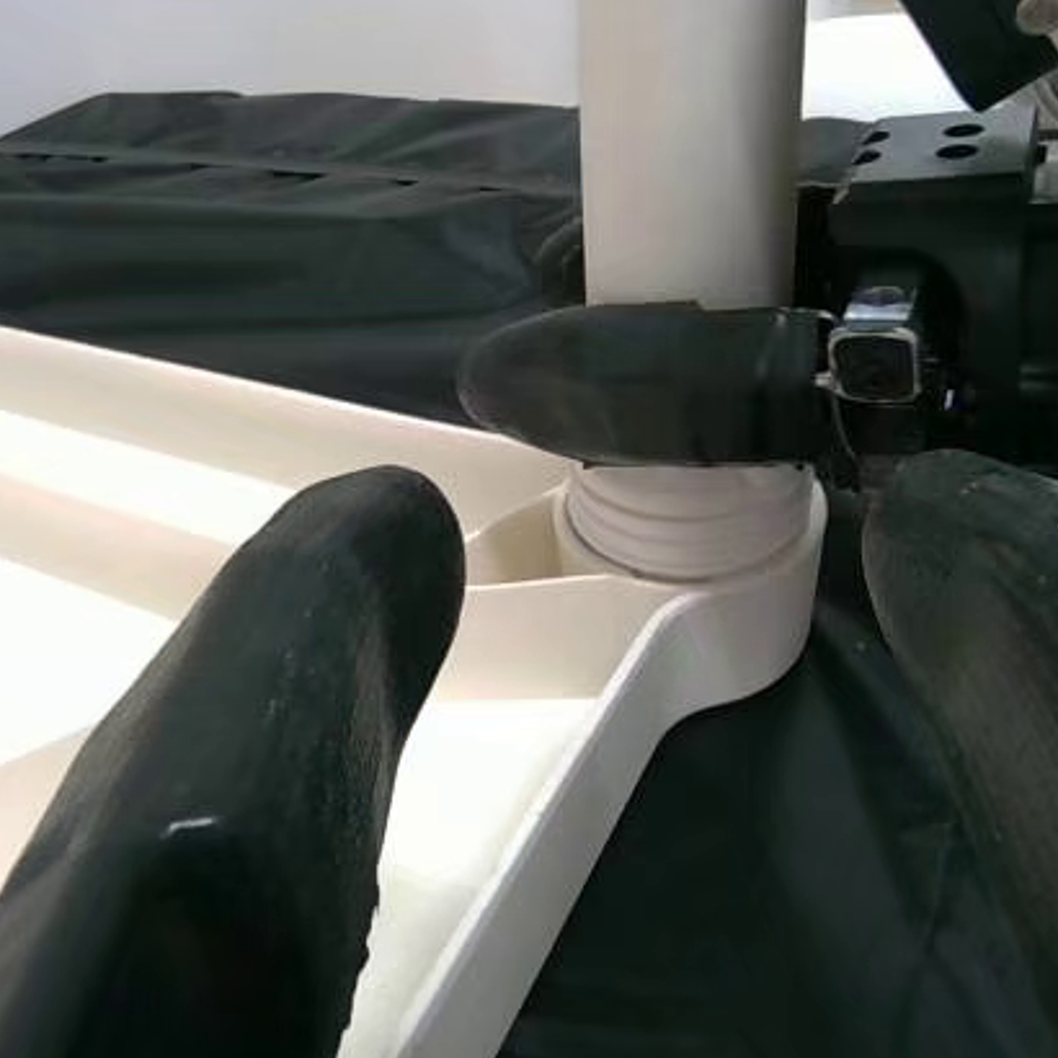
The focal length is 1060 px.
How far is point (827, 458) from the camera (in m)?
0.161
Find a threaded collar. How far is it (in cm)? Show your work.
Pixel: (687, 527)
Endpoints: (571, 525), (806, 521)
Apparent span = sqrt((806 - 571)^2 + (525 - 521)^2) = 235 px
Physical span ≈ 4.4 cm
Distance from the camera = focal length * physical span / apparent span = 1060 * 4.4 / 235 = 19.8 cm
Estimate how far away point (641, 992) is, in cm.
16.1
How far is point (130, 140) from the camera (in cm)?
55.3
